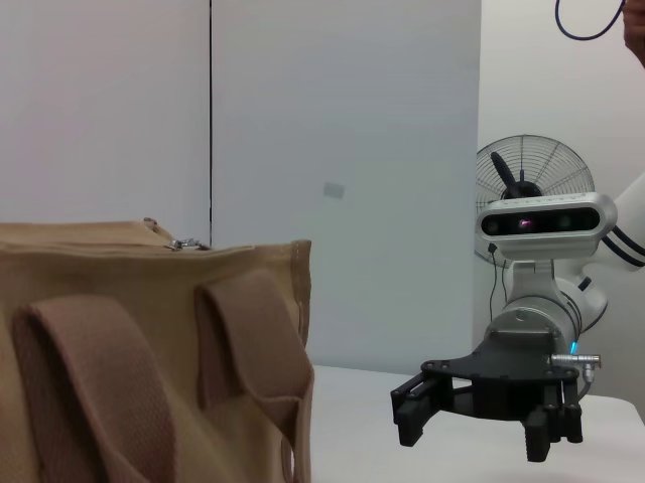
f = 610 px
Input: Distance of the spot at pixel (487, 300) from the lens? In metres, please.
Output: ~2.514 m
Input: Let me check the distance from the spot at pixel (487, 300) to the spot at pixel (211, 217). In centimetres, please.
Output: ~175.4 cm
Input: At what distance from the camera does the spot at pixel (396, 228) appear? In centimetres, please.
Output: ~94.5 cm
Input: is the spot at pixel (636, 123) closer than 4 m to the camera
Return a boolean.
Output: true
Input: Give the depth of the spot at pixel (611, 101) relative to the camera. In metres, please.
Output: ~2.301 m
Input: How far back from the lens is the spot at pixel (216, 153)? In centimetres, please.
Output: ~100.3 cm
